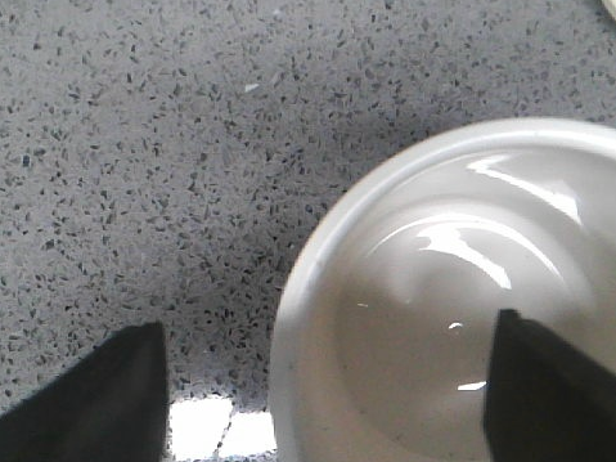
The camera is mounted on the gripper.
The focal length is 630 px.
Is it the surface at column 223, row 4 or the surface at column 309, row 411 that's closer to the camera? surface at column 309, row 411
How far does the camera sit from the counter near column 107, row 130? Give it in centimetres. Just the number. 20.5
Along the viewing direction, how far away is the mug near column 417, row 336? Give it in centimetres. Just the number. 19.3
What distance separates the surface at column 293, row 341 from the camera? Give it in centimetres. Just the number. 11.2
